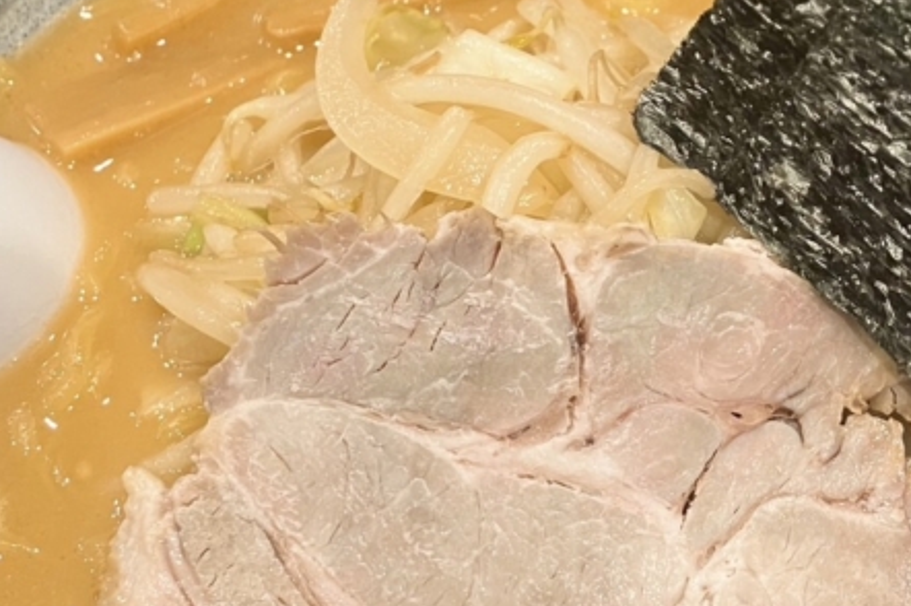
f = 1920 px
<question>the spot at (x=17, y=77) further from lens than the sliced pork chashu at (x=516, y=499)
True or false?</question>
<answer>true</answer>
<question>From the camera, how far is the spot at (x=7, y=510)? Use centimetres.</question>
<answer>Somewhere near 25.4 centimeters.</answer>
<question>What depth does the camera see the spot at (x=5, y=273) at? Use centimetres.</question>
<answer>Roughly 25.9 centimeters.</answer>
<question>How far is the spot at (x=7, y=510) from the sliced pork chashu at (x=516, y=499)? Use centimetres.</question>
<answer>My estimate is 6.8 centimeters.</answer>
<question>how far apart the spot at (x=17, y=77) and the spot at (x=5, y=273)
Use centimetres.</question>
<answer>It comes to 4.2 centimeters.</answer>
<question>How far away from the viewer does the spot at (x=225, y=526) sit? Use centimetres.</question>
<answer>24.7 centimeters.</answer>
